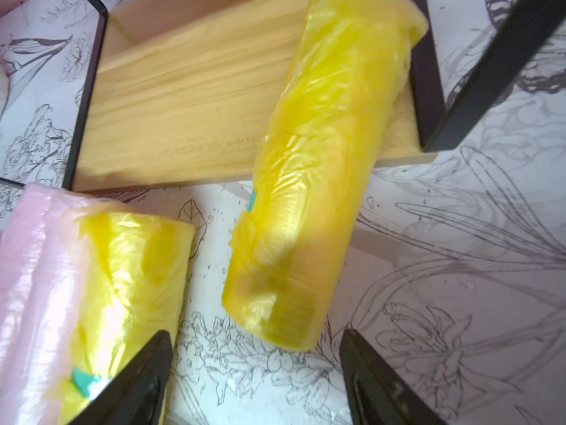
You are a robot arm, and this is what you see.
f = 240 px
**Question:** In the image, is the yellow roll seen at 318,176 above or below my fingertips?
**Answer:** In the image, the yellow roll seen at 318,176 is above the fingertips.

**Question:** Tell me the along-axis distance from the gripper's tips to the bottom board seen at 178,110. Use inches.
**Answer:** 5.5 inches along the approach axis.

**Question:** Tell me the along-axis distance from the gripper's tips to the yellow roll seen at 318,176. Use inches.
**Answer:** 1.2 inches along the approach axis.

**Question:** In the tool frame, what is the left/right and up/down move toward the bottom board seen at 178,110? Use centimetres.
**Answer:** The gripper should go 6.2 centimetres left and 6.8 centimetres up.

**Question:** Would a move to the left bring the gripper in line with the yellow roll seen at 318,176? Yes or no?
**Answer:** no

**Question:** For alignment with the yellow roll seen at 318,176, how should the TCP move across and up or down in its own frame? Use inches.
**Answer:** The in-plane displacement from the gripper axis to the yellow roll seen at 318,176 amounts to 1.0 inches right and 2.2 inches up.

